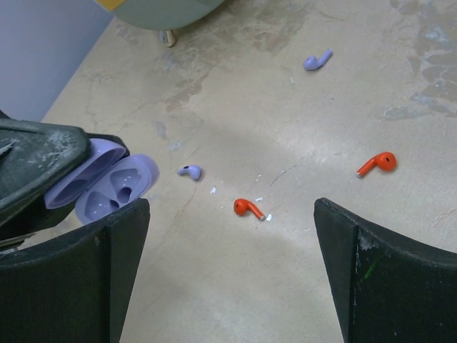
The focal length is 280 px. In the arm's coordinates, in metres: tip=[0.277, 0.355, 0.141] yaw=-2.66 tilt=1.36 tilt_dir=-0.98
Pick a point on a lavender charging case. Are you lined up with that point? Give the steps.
Lavender charging case: pixel (107, 182)
Going straight down, the gripper lands at: (291, 246)
Offset right in the picture ≈ -0.052 m
Offset up in the picture ≈ 0.008 m
Picture right, in the arm's axes = (cos(yaw), sin(yaw)) = (cos(-2.66), sin(-2.66)) = (-0.886, -0.463)
Picture up, in the arm's axes = (-sin(yaw), cos(yaw)) = (0.463, -0.886)
Move = offset right × picture right + offset up × picture up = -0.052 × (-0.886, -0.463) + 0.008 × (0.463, -0.886) = (0.050, 0.017) m
Target = tip + move = (0.277, 0.355) + (0.050, 0.017) = (0.327, 0.372) m
Length of the move = √(0.050² + 0.017²) = 0.053 m
Lined up (within 0.02 m)? 0.053 ≥ 0.02, so no
